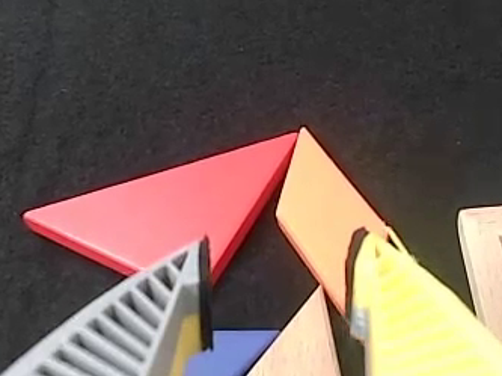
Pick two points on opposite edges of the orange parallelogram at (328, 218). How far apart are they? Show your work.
Real size ≈ 2.6 cm
Endpoints: (294, 248), (359, 193)
Size in the image = √((359 − 294)² + (248 − 193)²) = 85 px
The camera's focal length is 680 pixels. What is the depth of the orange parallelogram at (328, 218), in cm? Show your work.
Distance = focal length × real size / size in the image = 680 × 2.6 / 85 = 20.8 cm
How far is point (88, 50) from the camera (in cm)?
27.3
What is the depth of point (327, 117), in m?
0.236
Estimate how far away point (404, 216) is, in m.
0.209
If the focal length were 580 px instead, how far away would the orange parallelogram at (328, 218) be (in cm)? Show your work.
Distance = focal length × real size / size in the image = 580 × 2.6 / 85 = 17.7 cm
